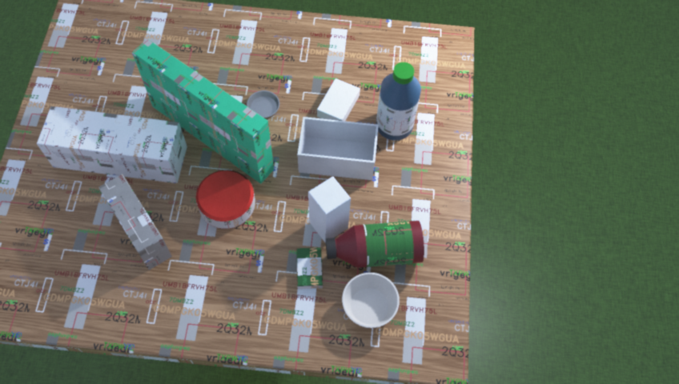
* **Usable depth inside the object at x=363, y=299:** 2.8 cm
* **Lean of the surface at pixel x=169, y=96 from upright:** 0 deg
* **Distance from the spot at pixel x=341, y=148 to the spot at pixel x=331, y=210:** 18.5 cm
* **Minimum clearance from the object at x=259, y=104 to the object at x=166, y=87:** 5.1 cm
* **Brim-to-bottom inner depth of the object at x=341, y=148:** 5.3 cm
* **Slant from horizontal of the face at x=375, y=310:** 0 deg
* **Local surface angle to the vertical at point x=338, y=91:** 90 deg
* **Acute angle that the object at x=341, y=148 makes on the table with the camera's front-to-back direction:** 86 deg
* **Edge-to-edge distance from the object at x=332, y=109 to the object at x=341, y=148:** 2.4 cm
